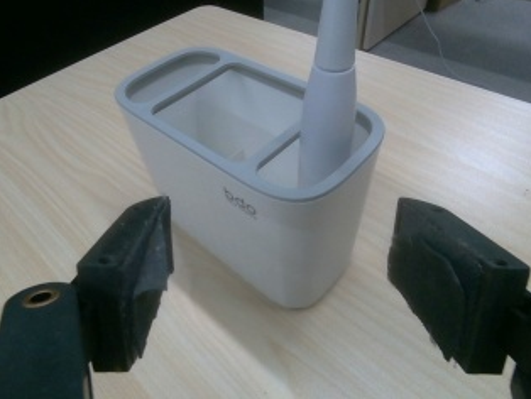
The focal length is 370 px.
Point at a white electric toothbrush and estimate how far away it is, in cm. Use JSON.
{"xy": [328, 98], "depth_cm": 14.5}
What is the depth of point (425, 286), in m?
0.083
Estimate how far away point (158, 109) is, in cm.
20.3
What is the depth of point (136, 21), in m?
0.827
